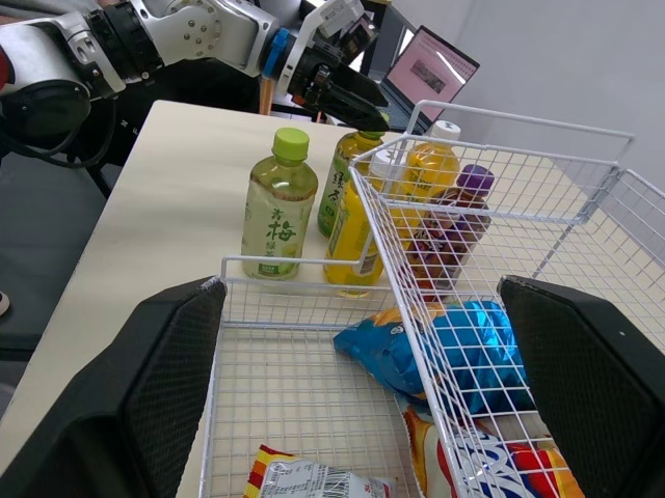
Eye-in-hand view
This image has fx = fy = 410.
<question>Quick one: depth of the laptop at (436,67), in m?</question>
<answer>1.130 meters</answer>
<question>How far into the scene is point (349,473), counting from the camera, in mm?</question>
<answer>238 millimeters</answer>
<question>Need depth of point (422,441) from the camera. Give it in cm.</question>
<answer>26.2 centimeters</answer>
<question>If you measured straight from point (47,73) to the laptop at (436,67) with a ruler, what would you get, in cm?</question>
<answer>104.3 centimeters</answer>
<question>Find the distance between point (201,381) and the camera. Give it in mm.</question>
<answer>82 millimeters</answer>
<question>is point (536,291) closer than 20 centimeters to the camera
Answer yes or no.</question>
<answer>yes</answer>
